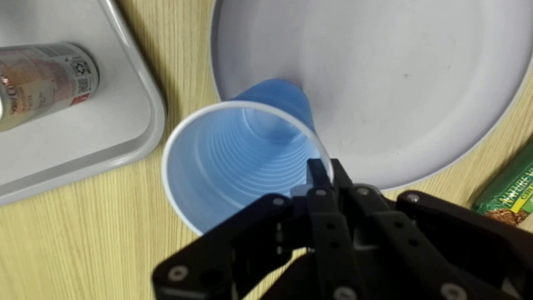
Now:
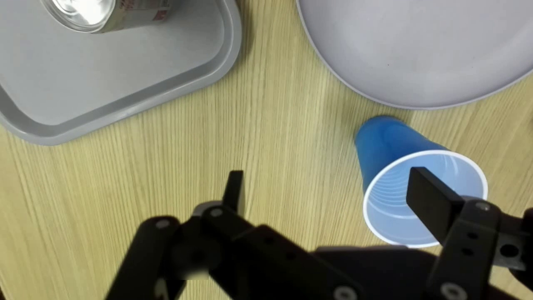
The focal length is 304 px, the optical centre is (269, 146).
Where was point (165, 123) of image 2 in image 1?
[97, 191]
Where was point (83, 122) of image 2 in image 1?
[14, 189]
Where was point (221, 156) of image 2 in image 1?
[155, 224]
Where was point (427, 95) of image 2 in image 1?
[354, 178]
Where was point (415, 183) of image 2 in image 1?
on the gripper
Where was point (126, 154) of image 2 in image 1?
[60, 218]
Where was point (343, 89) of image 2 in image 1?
hidden
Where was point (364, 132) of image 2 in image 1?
hidden
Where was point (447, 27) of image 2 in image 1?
[369, 116]
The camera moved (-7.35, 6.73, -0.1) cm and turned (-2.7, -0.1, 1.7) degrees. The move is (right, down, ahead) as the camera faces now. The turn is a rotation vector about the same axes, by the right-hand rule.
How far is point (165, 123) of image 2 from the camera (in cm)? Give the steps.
Same point in image 1: (97, 191)
Lens distortion: small
With the camera's turn undone = (97, 191) rotated by (2.7, 0.1, -1.7) degrees = (100, 181)
Shift in x = 100 − 165 = -65 px
Pixels from centre = 100 − 269 = -169 px
Depth = (focal length × move right − pixels from centre × move ahead) ÷ shift = (304 × (-7.35) − (-169) × (-0.1)) ÷ (-65) = (-2234.4 − 16.9) ÷ (-65) = -2251.3 ÷ (-65) = 34.6 cm
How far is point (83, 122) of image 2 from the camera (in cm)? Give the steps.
Same point in image 1: (14, 189)
Lens distortion: small
With the camera's turn undone = (14, 189) rotated by (2.7, 0.1, -1.7) degrees = (18, 182)
Shift in x = 18 − 83 = -65 px
Pixels from centre = 18 − 269 = -251 px
Depth = (focal length × move right − pixels from centre × move ahead) ÷ shift = (304 × (-7.35) − (-251) × (-0.1)) ÷ (-65) = (-2234.4 − 25.1) ÷ (-65) = -2259.5 ÷ (-65) = 34.8 cm
